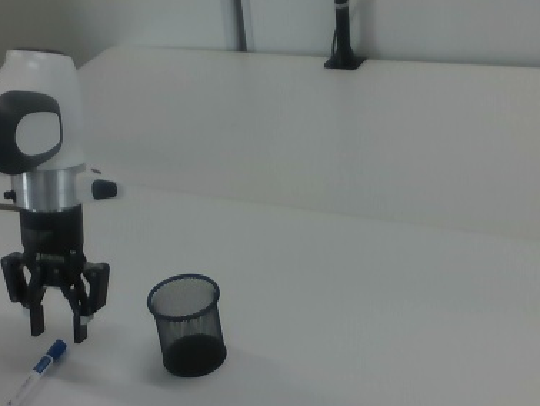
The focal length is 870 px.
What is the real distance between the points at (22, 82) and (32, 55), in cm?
4.1
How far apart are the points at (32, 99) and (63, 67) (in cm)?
7.1
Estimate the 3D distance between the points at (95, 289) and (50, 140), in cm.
19.7
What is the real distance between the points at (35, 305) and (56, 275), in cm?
6.9
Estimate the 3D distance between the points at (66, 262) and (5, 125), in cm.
21.6
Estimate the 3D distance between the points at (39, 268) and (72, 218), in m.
0.079
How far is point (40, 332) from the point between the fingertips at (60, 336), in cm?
3.0
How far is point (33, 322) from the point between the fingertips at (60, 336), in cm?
3.8
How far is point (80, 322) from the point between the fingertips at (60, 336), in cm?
4.6
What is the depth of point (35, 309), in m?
1.093
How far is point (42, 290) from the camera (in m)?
1.091
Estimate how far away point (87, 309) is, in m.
1.054
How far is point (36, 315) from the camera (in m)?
1.096
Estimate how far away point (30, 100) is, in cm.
92.1
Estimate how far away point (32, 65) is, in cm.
95.1
